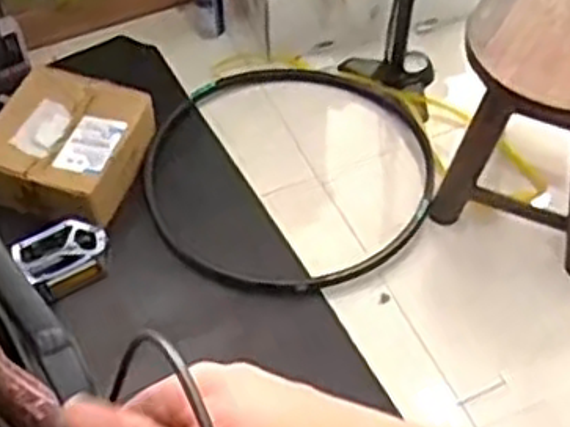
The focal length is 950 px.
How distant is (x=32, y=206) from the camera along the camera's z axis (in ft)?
5.985

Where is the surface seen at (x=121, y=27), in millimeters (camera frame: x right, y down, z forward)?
(-390, -443, 2249)

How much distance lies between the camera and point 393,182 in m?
2.353

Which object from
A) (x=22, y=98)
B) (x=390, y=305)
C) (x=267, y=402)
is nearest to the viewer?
(x=267, y=402)

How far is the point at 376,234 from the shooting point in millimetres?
2439

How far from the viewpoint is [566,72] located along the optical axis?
155.5 cm

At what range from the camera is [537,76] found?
155.0cm

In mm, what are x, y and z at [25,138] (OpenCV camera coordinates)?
(-515, -148, 1864)

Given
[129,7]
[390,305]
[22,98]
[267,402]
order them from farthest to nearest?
1. [129,7]
2. [22,98]
3. [390,305]
4. [267,402]

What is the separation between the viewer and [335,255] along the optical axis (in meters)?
1.822

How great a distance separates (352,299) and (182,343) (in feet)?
1.150

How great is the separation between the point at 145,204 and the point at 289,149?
326 millimetres

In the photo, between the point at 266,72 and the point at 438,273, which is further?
the point at 266,72

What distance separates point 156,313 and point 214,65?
626mm

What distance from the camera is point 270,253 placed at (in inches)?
74.31

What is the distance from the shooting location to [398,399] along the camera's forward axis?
5.341ft

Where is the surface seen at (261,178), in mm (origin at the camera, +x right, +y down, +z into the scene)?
(-49, -73, 1960)

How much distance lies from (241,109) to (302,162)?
0.210m

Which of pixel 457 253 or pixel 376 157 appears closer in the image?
pixel 457 253

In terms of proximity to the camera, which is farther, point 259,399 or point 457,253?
point 457,253

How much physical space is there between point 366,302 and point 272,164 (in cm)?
38.9

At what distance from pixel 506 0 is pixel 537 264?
512 mm

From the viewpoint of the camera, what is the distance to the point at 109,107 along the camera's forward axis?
6.298 feet
